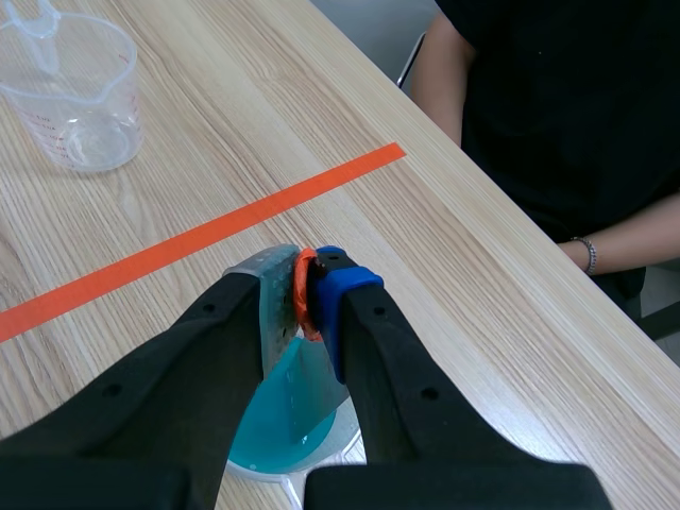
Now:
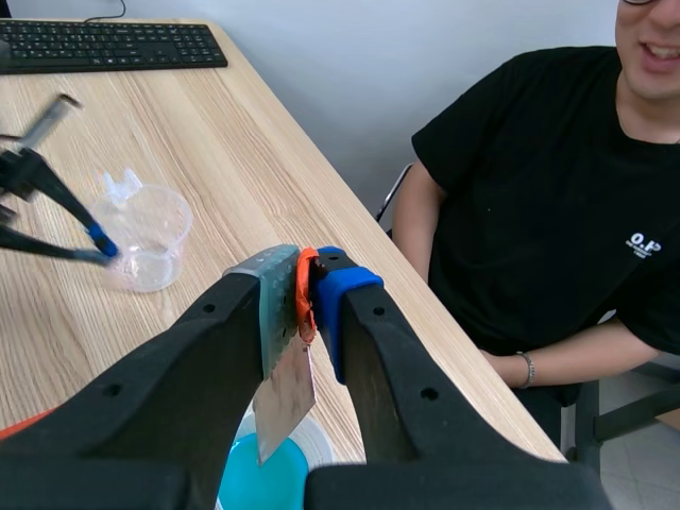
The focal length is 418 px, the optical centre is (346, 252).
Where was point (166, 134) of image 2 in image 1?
out of view
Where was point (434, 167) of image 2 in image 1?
[460, 18]
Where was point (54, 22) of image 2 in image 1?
out of view
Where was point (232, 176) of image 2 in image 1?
[201, 35]
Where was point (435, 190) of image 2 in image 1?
[461, 49]
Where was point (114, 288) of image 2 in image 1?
[51, 171]
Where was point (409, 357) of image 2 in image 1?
on the gripper
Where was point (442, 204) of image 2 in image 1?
[471, 69]
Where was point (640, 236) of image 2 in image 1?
out of view
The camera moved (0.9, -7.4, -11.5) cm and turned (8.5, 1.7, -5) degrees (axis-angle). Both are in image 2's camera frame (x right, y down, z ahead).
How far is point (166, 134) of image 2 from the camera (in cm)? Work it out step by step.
Match in image 1: out of view, so can't triangulate
Depth ≈ 60.4 cm
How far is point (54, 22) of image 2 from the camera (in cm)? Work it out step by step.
Match in image 1: out of view, so can't triangulate
Depth ≈ 65.9 cm
